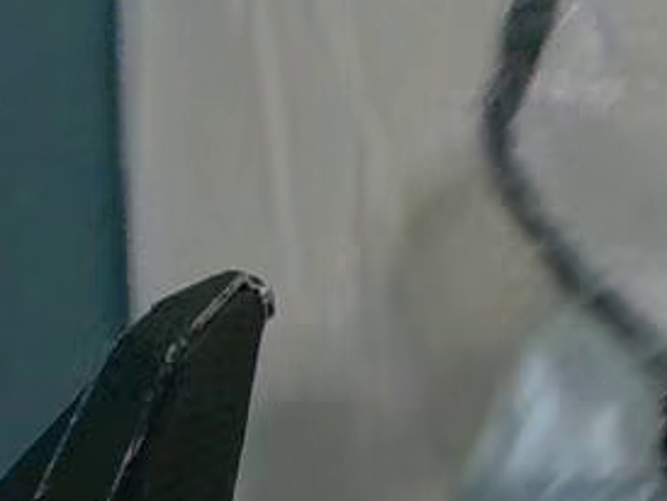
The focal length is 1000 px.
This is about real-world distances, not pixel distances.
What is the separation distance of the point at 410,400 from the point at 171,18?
25.7 cm

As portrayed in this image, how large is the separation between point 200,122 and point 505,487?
0.25m

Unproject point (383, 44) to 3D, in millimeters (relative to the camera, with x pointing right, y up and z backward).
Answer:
(23, 93, -449)

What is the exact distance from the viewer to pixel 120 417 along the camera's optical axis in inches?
3.27

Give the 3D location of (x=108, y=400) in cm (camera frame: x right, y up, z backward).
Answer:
(-1.8, -1.2, -8.5)

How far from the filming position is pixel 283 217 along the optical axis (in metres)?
0.46

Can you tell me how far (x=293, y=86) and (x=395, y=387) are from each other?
0.16 m

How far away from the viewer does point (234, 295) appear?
104mm

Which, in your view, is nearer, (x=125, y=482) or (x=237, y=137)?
(x=125, y=482)

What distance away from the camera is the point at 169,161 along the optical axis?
0.52 meters

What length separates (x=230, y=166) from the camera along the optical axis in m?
0.49

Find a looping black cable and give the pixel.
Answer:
(505, 110)

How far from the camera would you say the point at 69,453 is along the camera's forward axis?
0.266 feet

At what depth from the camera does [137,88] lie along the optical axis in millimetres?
540

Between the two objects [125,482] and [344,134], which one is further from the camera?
[344,134]

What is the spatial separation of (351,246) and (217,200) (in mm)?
87

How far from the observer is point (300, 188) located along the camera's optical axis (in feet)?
1.51
